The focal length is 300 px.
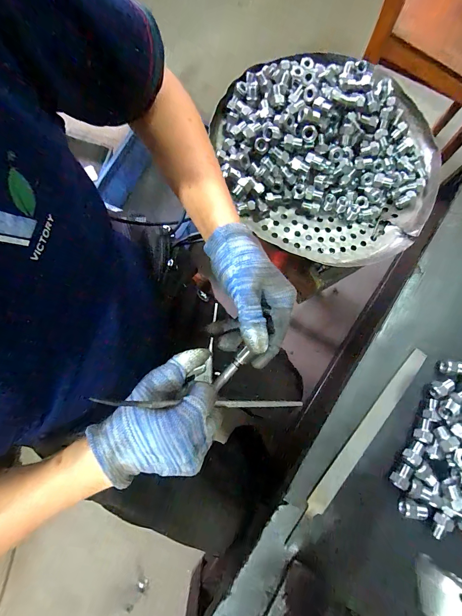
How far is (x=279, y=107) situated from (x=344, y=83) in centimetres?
11.9

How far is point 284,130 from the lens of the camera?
0.44 meters

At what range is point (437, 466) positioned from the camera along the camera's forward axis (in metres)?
0.35

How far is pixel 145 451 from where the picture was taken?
0.802ft

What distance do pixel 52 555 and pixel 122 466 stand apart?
3.323 feet

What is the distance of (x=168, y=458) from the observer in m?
0.24

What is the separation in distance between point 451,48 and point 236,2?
67.9 centimetres

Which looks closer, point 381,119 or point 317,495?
point 317,495

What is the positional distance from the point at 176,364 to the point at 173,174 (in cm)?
19.3

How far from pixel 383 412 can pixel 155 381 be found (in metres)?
0.31

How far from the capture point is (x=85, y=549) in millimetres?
957

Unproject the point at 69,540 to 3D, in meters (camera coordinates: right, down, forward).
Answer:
(-0.493, 0.732, 0.979)

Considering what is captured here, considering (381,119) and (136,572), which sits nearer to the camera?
(381,119)

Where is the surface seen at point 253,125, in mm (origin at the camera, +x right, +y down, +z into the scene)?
(41, -285, 465)

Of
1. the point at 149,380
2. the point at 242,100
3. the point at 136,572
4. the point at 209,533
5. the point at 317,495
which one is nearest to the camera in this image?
the point at 149,380

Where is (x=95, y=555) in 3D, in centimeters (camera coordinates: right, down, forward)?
(-40.1, 75.8, 94.0)

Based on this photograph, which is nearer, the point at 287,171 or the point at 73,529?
the point at 287,171

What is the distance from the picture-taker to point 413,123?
0.49 meters

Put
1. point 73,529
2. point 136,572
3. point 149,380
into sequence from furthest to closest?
1. point 73,529
2. point 136,572
3. point 149,380

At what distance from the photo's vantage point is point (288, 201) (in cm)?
48.5

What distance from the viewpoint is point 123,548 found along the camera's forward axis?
95.7cm

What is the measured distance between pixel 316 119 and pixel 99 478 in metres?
0.52

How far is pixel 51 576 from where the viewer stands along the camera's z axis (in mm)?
894
